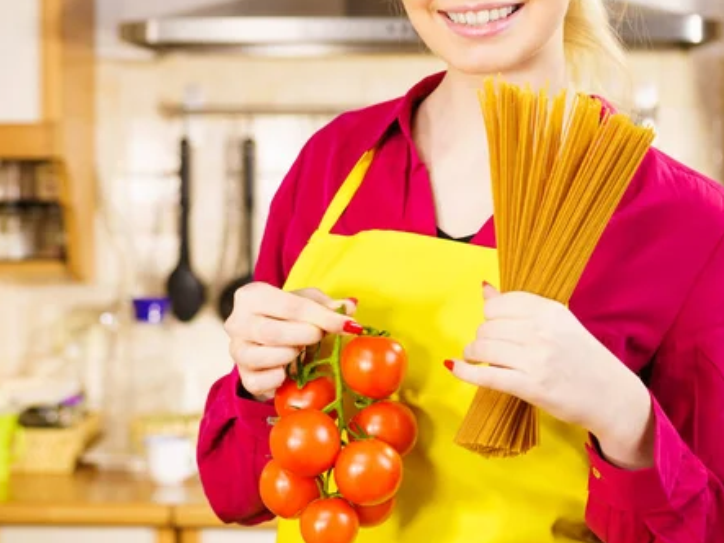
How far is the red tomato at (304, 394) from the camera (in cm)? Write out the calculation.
Opposite edges: (274, 400), (335, 389)
True size: about 5.0 cm
Apparent size = sqrt((335 - 274)^2 + (400 - 389)^2) = 62 px
Focal length: about 1250 px
Depth = focal length * true size / apparent size = 1250 * 5.0 / 62 = 100.8 cm
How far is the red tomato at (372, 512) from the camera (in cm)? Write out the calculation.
Opposite edges: (356, 511), (394, 503)
True size: about 3.1 cm
Apparent size = sqrt((394 - 356)^2 + (511 - 503)^2) = 39 px
Depth = focal length * true size / apparent size = 1250 * 3.1 / 39 = 99.4 cm
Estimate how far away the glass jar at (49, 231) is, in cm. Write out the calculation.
Opposite edges: (50, 204), (50, 259)
True size: about 12.4 cm
Apparent size = 259 - 204 = 55 px
Depth = focal length * true size / apparent size = 1250 * 12.4 / 55 = 281.8 cm
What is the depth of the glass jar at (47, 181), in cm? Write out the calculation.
Opposite edges: (46, 161), (47, 202)
True size: about 9.0 cm
Apparent size = sqrt((47 - 46)^2 + (202 - 161)^2) = 41 px
Depth = focal length * true size / apparent size = 1250 * 9.0 / 41 = 274.4 cm
